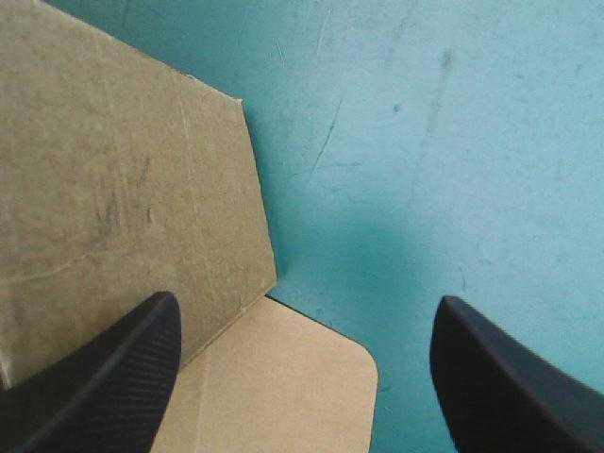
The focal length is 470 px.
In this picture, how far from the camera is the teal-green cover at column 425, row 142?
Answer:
10.2 inches
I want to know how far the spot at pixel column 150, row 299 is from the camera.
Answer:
4.4 inches
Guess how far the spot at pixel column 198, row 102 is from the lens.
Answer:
7.8 inches
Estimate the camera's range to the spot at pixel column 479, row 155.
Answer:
10.0 inches
